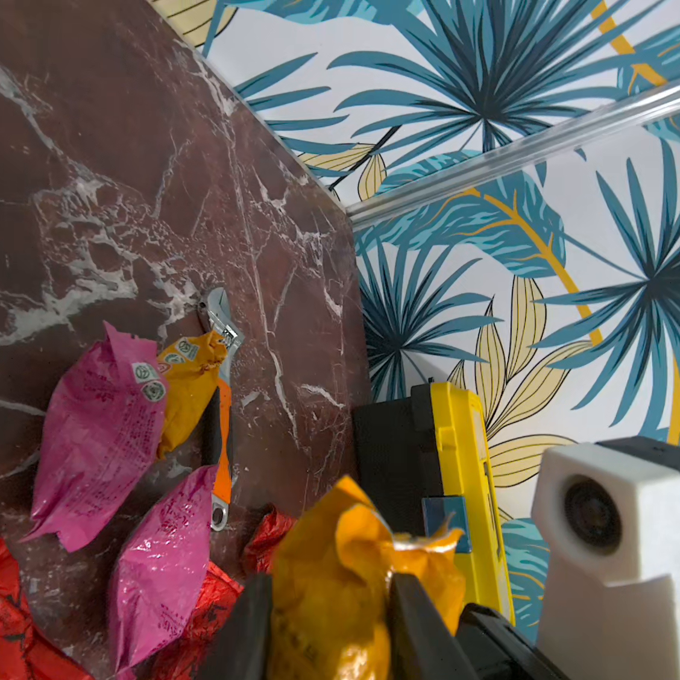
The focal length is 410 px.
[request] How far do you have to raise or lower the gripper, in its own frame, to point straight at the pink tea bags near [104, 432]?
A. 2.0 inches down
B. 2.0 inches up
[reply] A. 2.0 inches down
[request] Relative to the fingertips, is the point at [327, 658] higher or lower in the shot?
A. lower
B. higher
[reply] A. lower
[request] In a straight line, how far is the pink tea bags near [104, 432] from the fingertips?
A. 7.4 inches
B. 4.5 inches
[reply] A. 7.4 inches
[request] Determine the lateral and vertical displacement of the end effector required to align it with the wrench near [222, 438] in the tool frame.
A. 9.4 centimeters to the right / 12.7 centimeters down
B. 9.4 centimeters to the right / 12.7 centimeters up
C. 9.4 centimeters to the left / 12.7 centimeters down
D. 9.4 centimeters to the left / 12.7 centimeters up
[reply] C. 9.4 centimeters to the left / 12.7 centimeters down
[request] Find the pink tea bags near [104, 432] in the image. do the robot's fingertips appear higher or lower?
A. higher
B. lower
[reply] B. lower
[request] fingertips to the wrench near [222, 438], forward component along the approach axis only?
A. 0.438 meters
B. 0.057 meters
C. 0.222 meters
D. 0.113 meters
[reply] C. 0.222 meters
